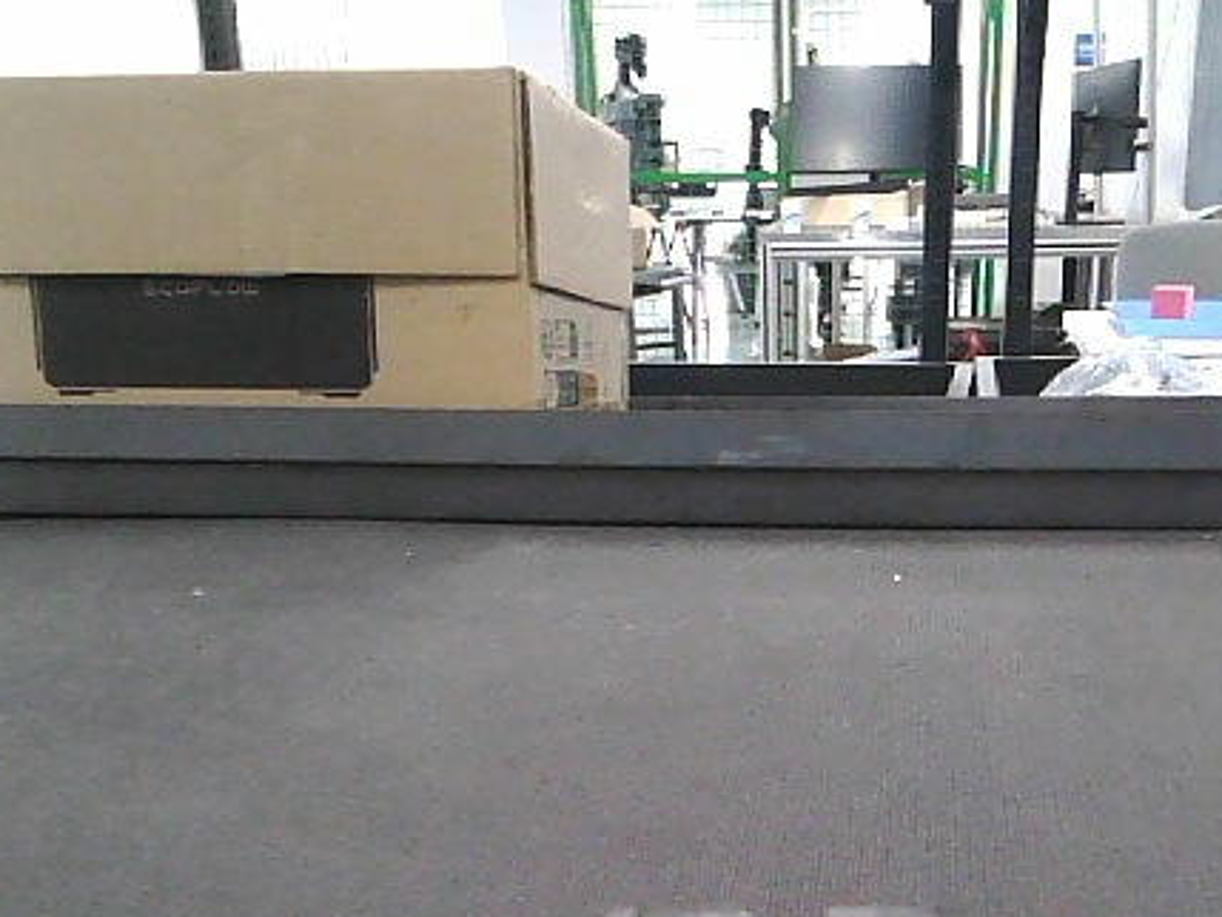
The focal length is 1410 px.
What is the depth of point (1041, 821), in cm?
51.3
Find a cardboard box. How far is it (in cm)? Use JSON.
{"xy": [377, 237], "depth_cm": 92.0}
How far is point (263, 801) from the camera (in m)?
0.545
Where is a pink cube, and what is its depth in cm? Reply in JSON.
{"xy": [1175, 300], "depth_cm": 210.7}
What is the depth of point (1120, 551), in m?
0.841
